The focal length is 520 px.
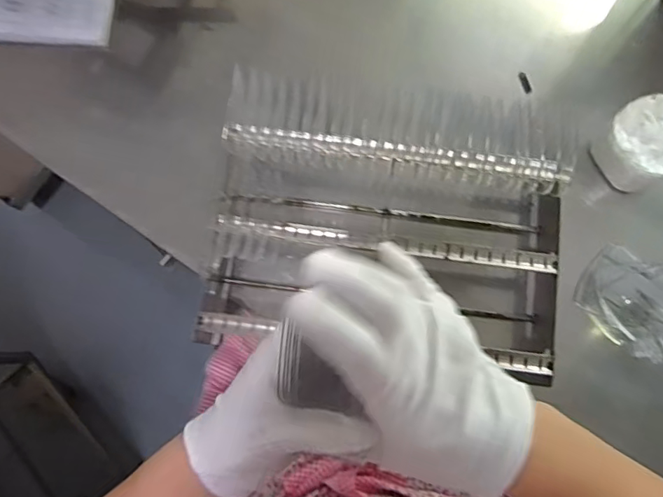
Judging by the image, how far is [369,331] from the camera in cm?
26.4

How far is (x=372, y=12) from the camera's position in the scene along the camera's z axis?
1033 millimetres

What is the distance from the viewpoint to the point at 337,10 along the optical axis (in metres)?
0.93

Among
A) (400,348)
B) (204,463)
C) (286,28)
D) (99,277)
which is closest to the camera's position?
(400,348)

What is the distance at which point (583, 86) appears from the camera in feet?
2.24

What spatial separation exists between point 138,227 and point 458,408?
0.39 m

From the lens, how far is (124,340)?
136.7cm

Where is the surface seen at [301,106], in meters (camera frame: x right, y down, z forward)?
(-0.041, -0.194, 0.709)

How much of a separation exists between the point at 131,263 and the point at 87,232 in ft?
0.43

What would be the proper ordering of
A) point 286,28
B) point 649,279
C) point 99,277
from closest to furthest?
point 649,279 < point 286,28 < point 99,277

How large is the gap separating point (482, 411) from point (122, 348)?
126.3 centimetres

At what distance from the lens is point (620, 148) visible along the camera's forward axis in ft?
1.56

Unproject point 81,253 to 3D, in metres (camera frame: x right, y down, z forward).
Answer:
(-0.641, 0.014, 1.356)

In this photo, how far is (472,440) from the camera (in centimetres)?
26.8

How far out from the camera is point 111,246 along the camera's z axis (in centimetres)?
137.7

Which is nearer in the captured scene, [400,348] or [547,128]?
[400,348]

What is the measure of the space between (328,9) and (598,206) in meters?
0.56

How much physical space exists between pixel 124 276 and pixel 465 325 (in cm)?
125.3

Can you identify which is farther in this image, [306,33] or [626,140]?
[306,33]

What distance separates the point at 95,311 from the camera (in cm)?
135.6

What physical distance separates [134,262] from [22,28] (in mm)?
903

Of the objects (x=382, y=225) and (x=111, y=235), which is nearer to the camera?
(x=382, y=225)

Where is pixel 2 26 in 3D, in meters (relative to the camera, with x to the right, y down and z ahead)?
(-0.346, -0.234, 0.558)
